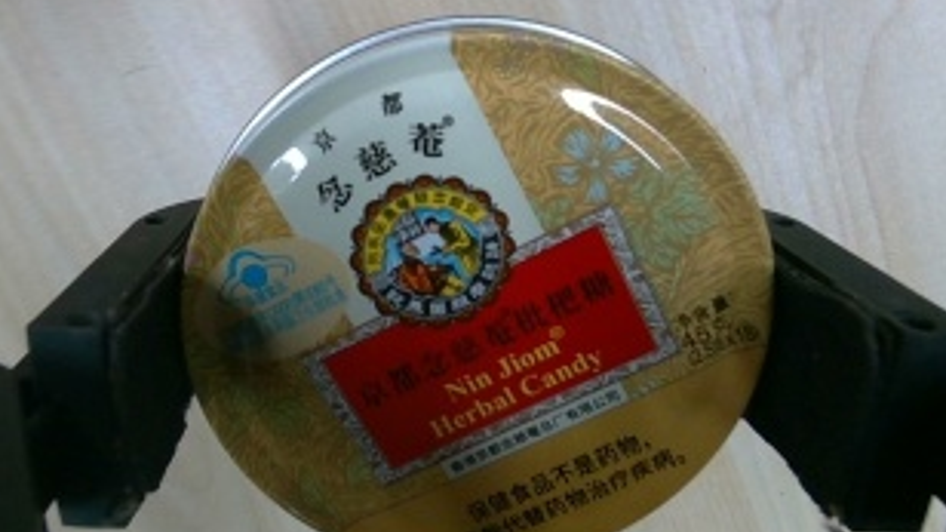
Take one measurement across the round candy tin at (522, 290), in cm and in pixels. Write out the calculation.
Physical size ≈ 6.2 cm
Edge pixels: (185, 290), (769, 290)
Size in the image = 769 - 185 = 584 px
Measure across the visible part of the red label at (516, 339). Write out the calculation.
Physical size ≈ 3.2 cm
Edge pixels: (359, 417), (627, 286)
Size in the image = sqrt((627 - 359)^2 + (417 - 286)^2) = 298 px
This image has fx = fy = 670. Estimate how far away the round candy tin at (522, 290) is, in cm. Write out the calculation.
Depth = focal length * physical size / size in the image = 670 * 6.2 / 584 = 7.1 cm
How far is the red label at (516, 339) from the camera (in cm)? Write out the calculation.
Depth = focal length * physical size / size in the image = 670 * 3.2 / 298 = 7.2 cm
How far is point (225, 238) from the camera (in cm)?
6.9
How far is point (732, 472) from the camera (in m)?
0.170
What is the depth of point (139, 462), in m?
0.067
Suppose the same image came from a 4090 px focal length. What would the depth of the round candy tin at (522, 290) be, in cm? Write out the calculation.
Depth = focal length * physical size / size in the image = 4090 * 6.2 / 584 = 43.4 cm
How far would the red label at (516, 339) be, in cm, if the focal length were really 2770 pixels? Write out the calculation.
Depth = focal length * physical size / size in the image = 2770 * 3.2 / 298 = 29.7 cm
